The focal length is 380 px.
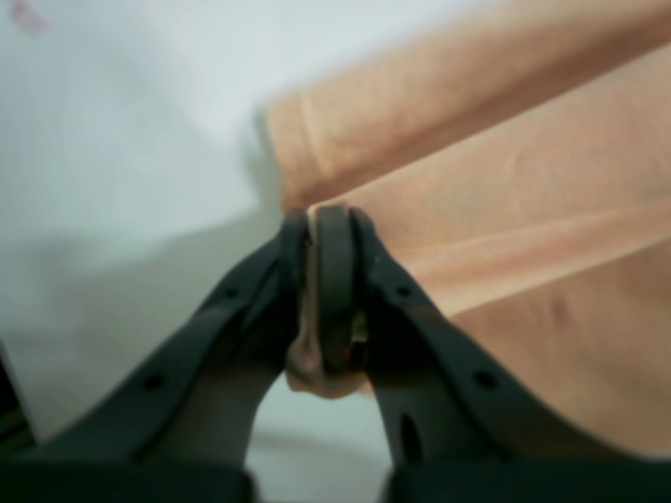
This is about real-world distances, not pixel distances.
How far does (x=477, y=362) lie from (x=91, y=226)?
278mm

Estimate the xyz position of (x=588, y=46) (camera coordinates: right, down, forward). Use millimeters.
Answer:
(95, -77, 146)

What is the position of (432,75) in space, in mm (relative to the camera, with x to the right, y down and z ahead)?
(40, -74, 160)

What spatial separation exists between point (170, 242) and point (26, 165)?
0.484 ft

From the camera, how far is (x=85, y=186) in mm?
255

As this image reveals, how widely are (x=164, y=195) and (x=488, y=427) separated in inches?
8.88

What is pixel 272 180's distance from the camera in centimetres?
20.0

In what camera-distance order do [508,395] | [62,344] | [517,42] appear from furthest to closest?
[62,344] > [517,42] > [508,395]

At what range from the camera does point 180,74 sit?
210 mm

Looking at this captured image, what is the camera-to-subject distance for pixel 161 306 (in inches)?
9.77

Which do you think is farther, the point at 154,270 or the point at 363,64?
the point at 154,270

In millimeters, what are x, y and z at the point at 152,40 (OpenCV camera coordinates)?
(-105, -120, 214)

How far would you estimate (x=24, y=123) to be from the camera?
269 millimetres

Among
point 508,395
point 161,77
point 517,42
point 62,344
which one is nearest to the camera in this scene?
point 508,395

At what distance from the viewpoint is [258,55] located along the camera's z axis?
19.0cm

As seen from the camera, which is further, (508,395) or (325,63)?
(325,63)

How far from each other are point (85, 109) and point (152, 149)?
0.063 meters

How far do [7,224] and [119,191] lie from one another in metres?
0.139

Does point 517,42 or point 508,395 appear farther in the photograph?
point 517,42

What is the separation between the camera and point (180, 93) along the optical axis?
0.698ft

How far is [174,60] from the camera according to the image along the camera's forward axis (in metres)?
0.210

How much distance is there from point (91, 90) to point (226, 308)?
237 mm

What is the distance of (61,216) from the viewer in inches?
10.63
